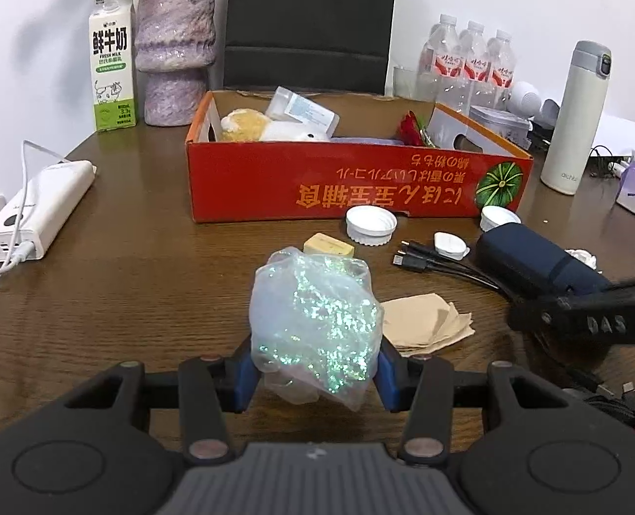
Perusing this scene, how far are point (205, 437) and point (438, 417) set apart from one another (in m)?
0.048

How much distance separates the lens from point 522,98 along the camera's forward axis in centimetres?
61.7

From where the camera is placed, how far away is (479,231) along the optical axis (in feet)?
1.067

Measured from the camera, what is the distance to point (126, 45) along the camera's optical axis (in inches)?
17.74

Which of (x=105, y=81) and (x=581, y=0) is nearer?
(x=105, y=81)

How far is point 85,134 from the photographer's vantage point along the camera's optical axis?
0.597 m

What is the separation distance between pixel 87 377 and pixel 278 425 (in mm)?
107

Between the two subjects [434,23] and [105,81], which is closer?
[105,81]

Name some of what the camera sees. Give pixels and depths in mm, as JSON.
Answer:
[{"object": "table", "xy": [123, 286], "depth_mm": 227}, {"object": "iridescent plastic bag", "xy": [313, 319], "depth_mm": 125}]

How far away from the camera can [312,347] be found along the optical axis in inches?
4.75

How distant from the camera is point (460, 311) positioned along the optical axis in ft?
0.767

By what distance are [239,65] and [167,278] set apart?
0.396 meters

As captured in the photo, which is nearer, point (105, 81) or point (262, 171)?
point (262, 171)

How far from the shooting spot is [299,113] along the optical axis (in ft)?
1.316

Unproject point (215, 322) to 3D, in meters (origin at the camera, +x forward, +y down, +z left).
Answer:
(0.210, 0.039, 0.060)

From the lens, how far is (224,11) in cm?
50.2

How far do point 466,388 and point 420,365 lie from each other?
16mm

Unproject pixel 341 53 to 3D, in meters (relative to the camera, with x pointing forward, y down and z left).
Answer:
(0.500, -0.311, -0.036)
